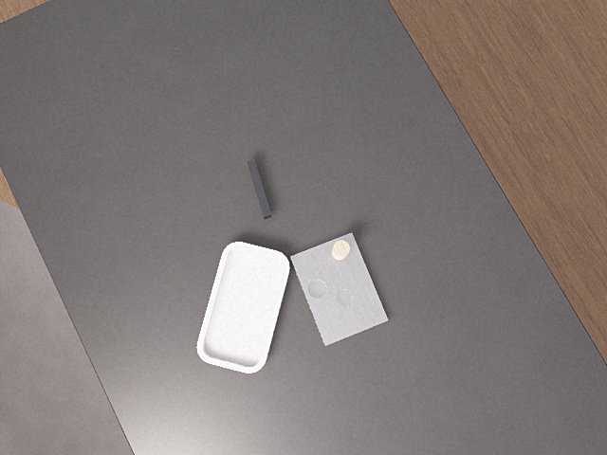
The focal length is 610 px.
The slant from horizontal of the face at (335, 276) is 0°.
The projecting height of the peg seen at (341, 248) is 34 mm.
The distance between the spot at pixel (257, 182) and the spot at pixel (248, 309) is 158 mm.
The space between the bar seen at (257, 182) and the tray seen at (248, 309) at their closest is 38 mm.
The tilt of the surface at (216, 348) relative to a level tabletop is 0°.
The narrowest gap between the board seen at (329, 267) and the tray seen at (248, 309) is 4 mm.
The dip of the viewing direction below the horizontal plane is 80°.
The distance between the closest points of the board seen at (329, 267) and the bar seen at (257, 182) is 56 mm.
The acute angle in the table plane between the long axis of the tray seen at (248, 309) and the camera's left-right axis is 76°.
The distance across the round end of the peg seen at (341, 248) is 20 mm.
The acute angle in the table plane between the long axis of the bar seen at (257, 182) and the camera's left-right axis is 73°.
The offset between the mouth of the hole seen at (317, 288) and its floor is 6 mm.
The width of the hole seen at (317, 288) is 23 mm.
